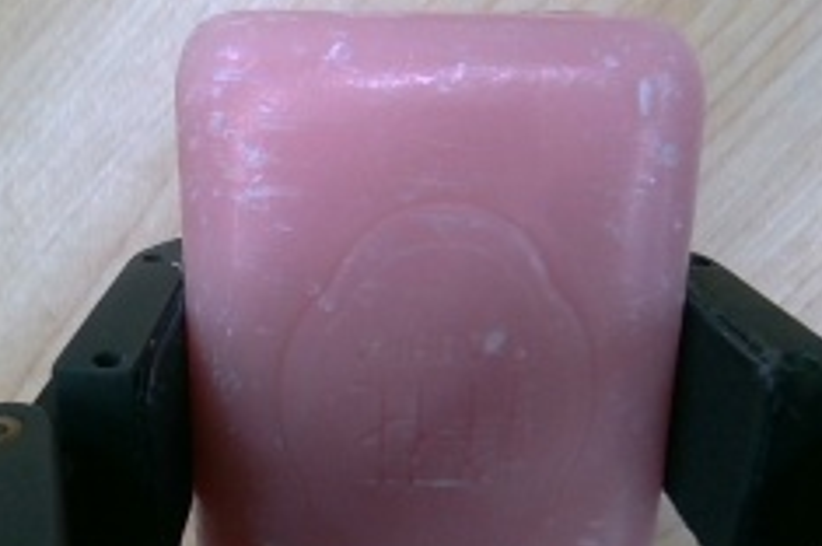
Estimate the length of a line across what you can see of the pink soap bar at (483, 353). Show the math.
Actual size ≈ 5.3 cm
Edges: (194, 353), (673, 353)
Apparent size = 673 - 194 = 479 px
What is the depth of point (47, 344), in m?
0.154
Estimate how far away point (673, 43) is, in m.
0.075
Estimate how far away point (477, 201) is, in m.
0.076
